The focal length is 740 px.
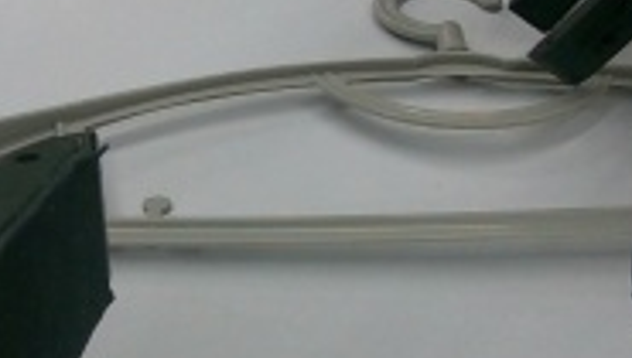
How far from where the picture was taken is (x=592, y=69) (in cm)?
28.2

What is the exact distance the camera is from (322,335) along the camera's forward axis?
0.749 ft

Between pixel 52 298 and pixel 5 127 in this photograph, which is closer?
pixel 52 298

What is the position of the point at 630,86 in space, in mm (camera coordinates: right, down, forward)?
(131, -39, 308)

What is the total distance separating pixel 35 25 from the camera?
0.36 m

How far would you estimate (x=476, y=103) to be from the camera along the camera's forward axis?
0.31m

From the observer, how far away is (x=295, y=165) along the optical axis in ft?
0.93

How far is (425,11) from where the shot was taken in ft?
1.19

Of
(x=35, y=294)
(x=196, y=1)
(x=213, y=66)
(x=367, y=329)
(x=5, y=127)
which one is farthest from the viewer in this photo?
(x=196, y=1)

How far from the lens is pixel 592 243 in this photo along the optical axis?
9.94 inches

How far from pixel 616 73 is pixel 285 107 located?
14.0 centimetres

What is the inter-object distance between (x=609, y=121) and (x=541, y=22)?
0.05m

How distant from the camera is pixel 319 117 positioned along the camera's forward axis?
30.5cm

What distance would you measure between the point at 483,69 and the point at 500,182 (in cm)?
6.1

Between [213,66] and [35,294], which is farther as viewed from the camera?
[213,66]

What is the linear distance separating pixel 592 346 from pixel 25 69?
0.26 metres

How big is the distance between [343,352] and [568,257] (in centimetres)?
8.4

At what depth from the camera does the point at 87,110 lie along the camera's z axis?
0.939ft

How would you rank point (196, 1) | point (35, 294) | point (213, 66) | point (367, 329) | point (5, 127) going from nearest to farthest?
point (35, 294)
point (367, 329)
point (5, 127)
point (213, 66)
point (196, 1)

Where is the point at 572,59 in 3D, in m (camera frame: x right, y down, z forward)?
(0.098, -0.046, 0.280)

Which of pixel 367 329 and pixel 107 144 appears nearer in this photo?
pixel 367 329

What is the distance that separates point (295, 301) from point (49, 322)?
158mm

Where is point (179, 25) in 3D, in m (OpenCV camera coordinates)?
(-0.067, -0.076, 0.358)
